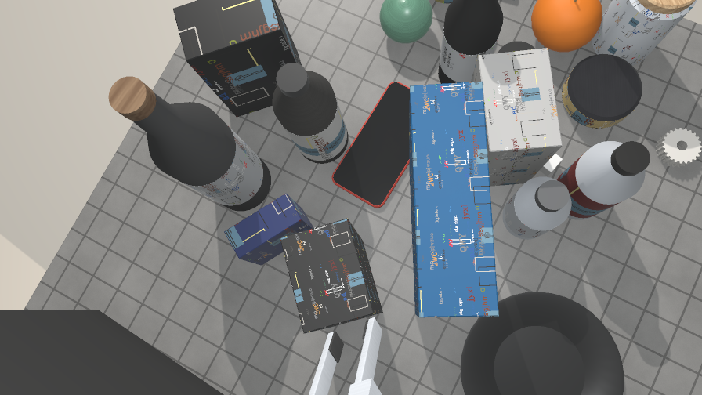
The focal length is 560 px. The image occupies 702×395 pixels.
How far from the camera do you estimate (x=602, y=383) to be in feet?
2.033

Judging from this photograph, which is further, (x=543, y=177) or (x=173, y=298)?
(x=173, y=298)

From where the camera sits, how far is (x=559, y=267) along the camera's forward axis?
659mm

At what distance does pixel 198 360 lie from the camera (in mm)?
680

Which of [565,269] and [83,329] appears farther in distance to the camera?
[565,269]

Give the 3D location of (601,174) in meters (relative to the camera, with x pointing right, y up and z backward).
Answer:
(0.241, 0.022, -0.537)

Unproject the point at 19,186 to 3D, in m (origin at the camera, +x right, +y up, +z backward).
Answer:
(-0.985, 0.034, -1.658)

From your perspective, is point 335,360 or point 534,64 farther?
point 534,64

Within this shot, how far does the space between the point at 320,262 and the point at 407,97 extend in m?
0.292

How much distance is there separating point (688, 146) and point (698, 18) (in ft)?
3.765

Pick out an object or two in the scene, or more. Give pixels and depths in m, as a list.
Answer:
- bottle (309,114): 0.565 m
- gear (684,144): 0.659 m
- box (237,48): 0.576 m

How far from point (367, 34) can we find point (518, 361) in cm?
45.0

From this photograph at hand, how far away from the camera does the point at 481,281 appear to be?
400 mm

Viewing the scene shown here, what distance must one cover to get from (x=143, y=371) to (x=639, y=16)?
645 mm

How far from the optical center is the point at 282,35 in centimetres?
57.7

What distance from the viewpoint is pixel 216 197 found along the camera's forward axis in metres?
0.625

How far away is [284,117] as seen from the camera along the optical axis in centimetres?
57.5

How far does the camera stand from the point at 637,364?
630mm
